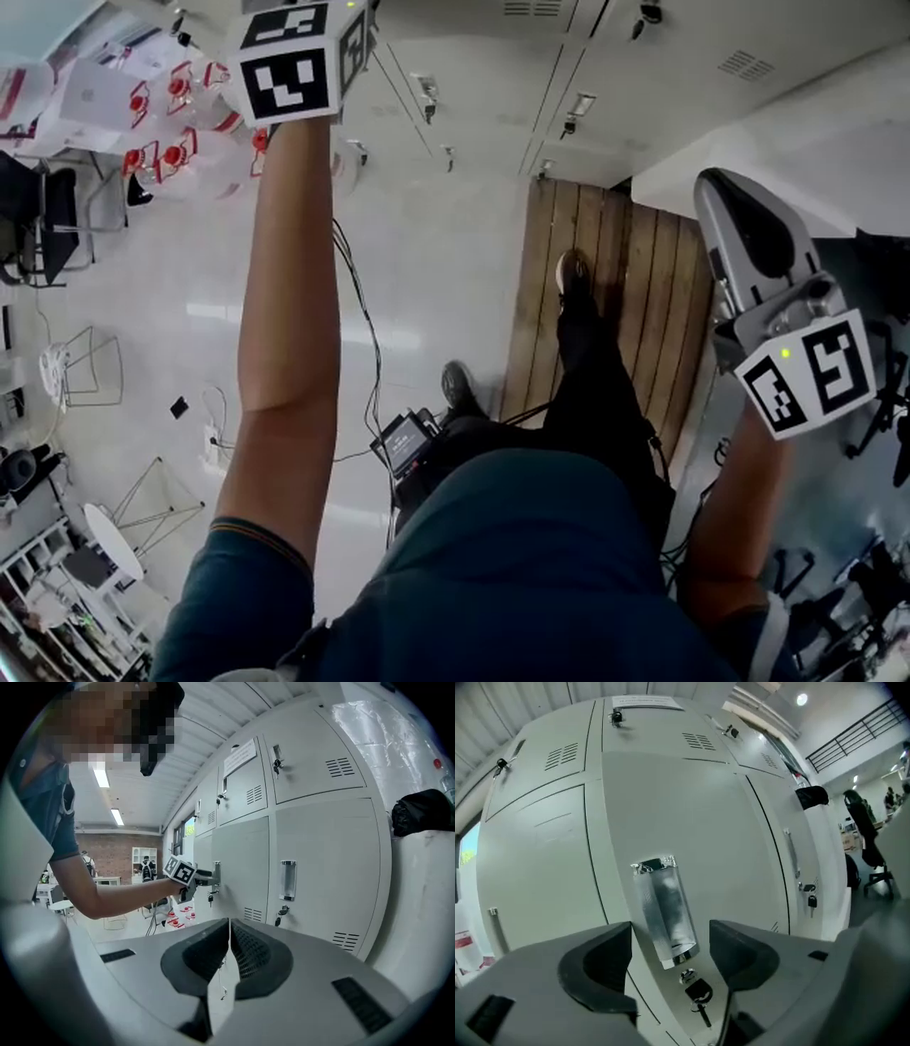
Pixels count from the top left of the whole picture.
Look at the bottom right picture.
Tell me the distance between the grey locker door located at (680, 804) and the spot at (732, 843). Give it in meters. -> Approximately 0.113 m.
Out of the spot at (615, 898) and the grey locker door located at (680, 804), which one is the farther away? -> The grey locker door located at (680, 804).
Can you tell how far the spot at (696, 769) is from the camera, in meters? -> Approximately 0.208 m.
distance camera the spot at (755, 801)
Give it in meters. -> Approximately 0.244 m.
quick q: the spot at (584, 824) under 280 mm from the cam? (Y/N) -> Y.
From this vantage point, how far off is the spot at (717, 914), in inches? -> Approximately 7.4 in.
